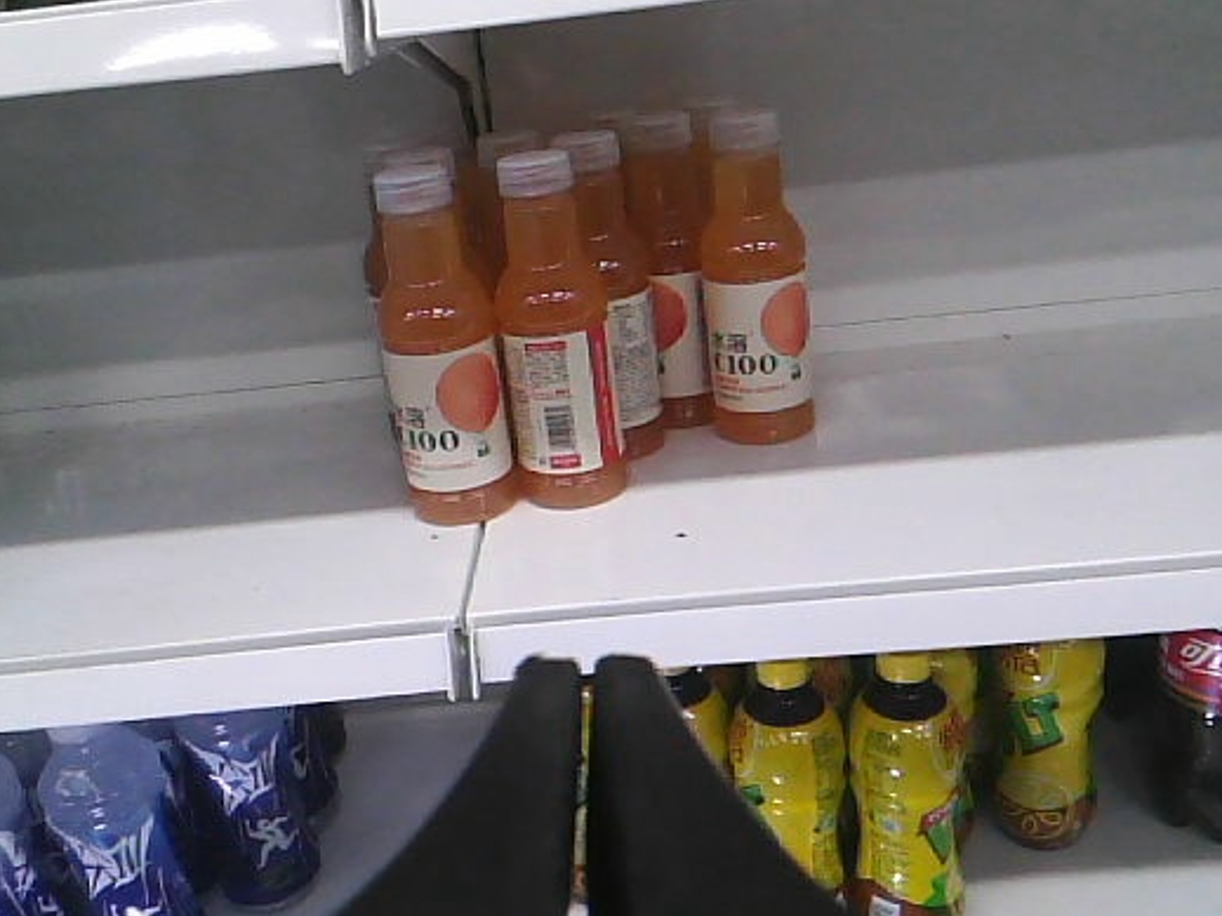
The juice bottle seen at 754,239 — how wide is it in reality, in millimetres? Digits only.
58
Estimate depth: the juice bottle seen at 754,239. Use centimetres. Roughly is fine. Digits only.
68
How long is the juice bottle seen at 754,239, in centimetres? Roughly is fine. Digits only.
20
